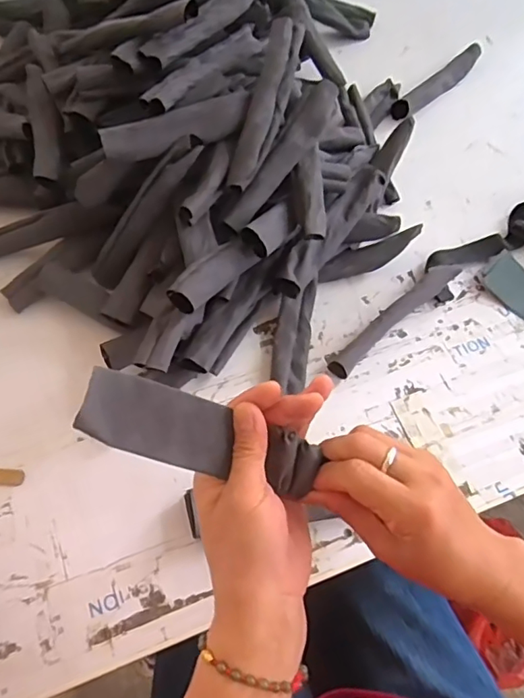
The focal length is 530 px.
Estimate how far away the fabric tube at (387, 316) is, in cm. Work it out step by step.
Opposite edges: (329, 375), (450, 265)
Real span ≈ 17.3 cm
Span in pixels = √((450 − 329)² + (375 − 265)²) = 164 px
Depth = focal length × real span ÷ span in pixels = 530 × 17.3 ÷ 164 = 55.9 cm
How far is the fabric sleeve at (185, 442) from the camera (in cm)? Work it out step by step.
Opposite edges: (84, 397), (317, 474)
Real span ≈ 15.2 cm
Span in pixels = √((317 − 84)² + (474 − 397)²) = 245 px
Depth = focal length × real span ÷ span in pixels = 530 × 15.2 ÷ 245 = 32.9 cm
